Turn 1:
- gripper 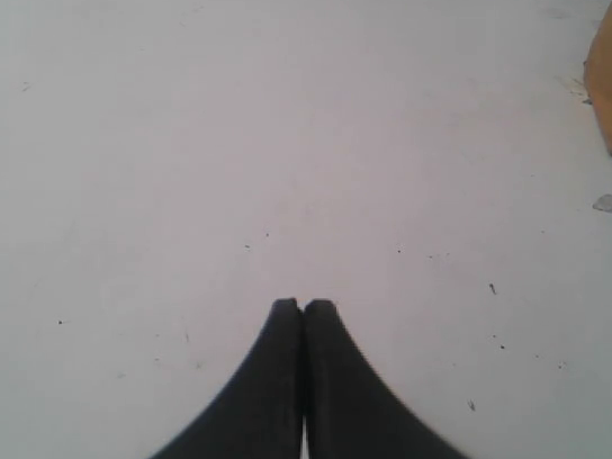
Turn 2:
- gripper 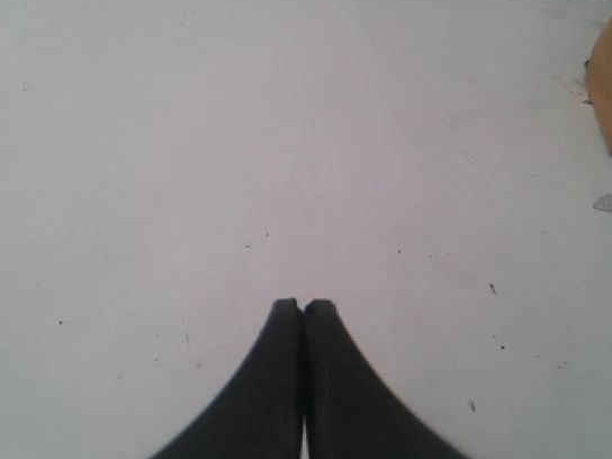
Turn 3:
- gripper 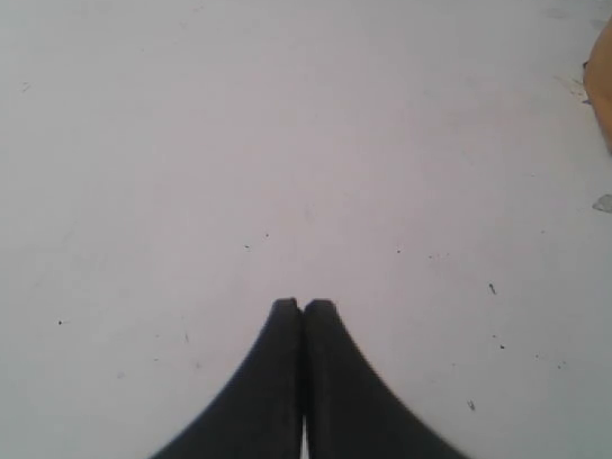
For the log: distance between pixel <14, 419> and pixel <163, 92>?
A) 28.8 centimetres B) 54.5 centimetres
A)
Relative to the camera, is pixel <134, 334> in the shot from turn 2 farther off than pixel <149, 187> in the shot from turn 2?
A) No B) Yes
A)
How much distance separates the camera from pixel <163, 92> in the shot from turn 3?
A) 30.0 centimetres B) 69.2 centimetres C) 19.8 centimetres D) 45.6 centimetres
D)
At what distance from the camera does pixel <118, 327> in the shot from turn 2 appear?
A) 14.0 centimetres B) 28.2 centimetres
B)
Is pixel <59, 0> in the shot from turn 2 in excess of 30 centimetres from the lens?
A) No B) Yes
B)
